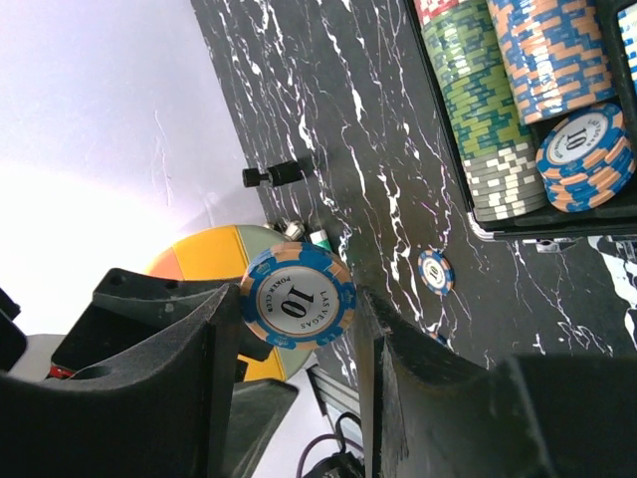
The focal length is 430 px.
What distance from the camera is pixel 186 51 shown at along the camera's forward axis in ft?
2.442

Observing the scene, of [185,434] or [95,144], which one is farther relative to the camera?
[95,144]

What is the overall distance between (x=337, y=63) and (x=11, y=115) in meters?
0.540

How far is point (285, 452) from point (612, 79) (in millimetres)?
778

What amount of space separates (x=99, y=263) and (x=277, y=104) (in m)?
0.384

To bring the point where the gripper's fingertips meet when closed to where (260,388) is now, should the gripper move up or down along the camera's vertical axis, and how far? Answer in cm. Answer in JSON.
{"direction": "down", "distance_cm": 3.5}

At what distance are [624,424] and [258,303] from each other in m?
0.120

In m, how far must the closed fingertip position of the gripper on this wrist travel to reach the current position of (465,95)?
0.140

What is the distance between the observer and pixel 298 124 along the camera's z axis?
0.514 metres

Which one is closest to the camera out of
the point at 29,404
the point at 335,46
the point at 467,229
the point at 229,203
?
the point at 29,404

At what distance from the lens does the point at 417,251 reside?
0.380 metres

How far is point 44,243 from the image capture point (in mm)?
652

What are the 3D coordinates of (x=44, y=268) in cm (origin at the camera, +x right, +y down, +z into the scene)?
(-41.5, 4.5, 65.1)

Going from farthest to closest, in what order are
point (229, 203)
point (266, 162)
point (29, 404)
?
point (229, 203)
point (266, 162)
point (29, 404)

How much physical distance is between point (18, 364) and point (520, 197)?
0.264 m

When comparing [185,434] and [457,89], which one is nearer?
[185,434]

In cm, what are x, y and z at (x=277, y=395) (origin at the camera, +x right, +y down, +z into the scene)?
(-1.5, 5.7, 15.7)

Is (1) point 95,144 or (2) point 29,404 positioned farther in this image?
(1) point 95,144

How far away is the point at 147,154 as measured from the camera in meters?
0.713

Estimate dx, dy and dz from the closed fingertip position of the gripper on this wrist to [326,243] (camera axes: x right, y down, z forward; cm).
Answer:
(1.8, -1.3, 39.1)

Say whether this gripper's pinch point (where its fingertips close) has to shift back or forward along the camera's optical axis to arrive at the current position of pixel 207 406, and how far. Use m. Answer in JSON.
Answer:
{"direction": "back", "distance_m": 0.069}

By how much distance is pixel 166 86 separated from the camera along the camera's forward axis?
2.395 ft

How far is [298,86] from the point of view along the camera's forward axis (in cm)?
48.0

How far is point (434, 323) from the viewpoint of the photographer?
0.393m

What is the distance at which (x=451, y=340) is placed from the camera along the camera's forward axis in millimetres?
378

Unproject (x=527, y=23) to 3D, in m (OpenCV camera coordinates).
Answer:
(0.086, -0.089, 0.176)

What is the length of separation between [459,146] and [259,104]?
421mm
